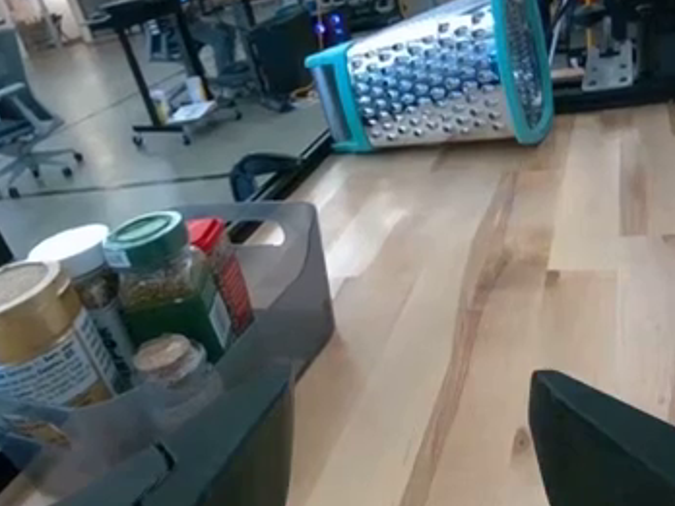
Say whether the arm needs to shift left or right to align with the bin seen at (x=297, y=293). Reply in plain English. For the bin seen at (x=297, y=293), it's left.
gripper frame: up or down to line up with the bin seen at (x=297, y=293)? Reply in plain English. Shift down.
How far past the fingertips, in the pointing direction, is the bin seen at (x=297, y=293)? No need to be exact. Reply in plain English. Looks like 25 cm.
